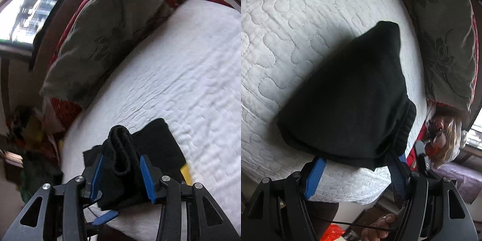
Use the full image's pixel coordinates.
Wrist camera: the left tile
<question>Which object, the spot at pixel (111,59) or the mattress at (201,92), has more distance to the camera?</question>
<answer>the spot at pixel (111,59)</answer>
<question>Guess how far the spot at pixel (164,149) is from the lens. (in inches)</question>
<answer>7.1 in</answer>
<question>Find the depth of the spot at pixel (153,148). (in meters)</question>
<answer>0.194 m</answer>
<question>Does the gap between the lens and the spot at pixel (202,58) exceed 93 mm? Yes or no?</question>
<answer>yes</answer>
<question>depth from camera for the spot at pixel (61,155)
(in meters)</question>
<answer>0.770 m</answer>
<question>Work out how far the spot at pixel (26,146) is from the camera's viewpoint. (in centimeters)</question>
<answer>83.1 cm</answer>
